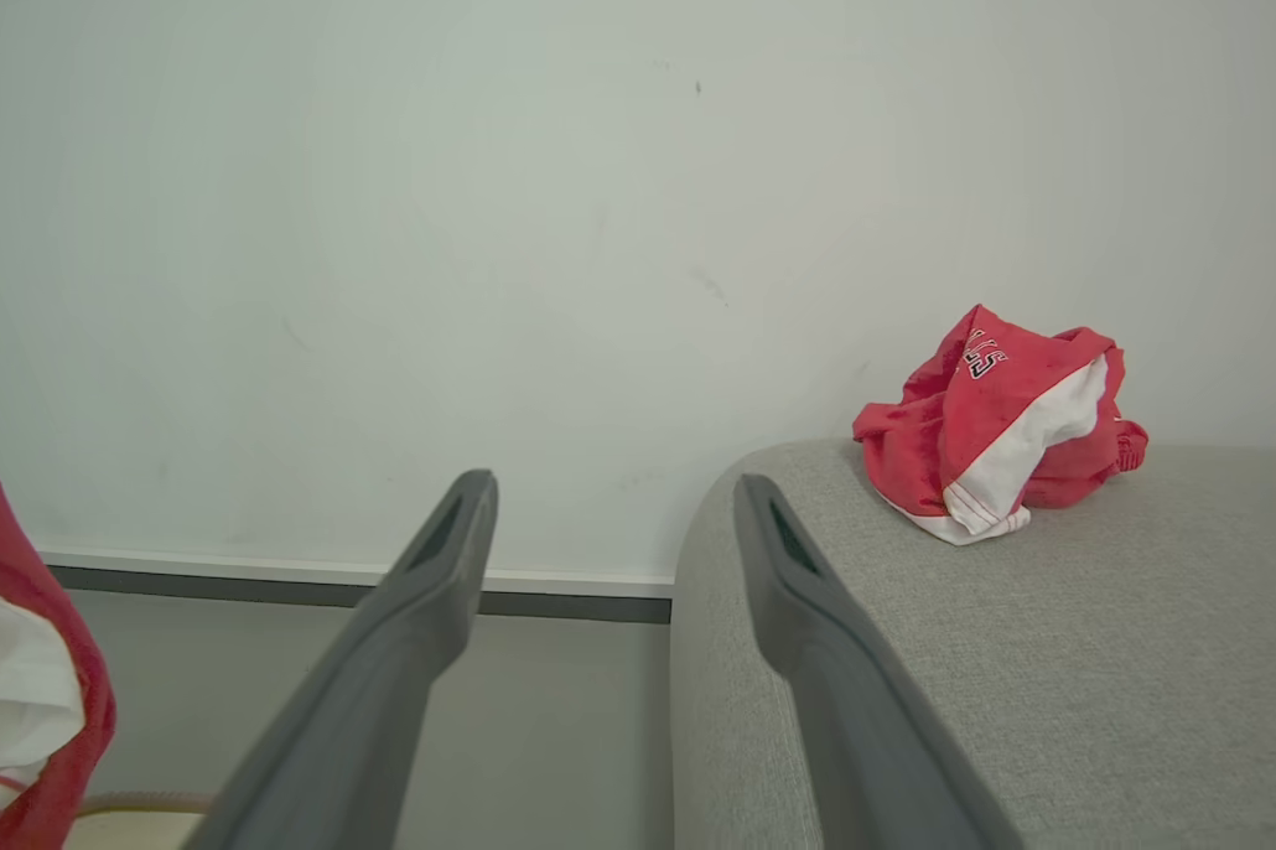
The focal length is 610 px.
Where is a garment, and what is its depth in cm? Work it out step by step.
Pixel: (1002, 439)
Endpoints: (877, 490), (1121, 349)
Size in the image = √((1121 - 877)² + (490 - 349)²) = 282 px
Physical size ≈ 16.3 cm
Distance = focal length × physical size / size in the image = 610 × 16.3 / 282 = 35.3 cm
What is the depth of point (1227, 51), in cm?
45.2
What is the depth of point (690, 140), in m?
0.51
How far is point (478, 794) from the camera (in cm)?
57.0
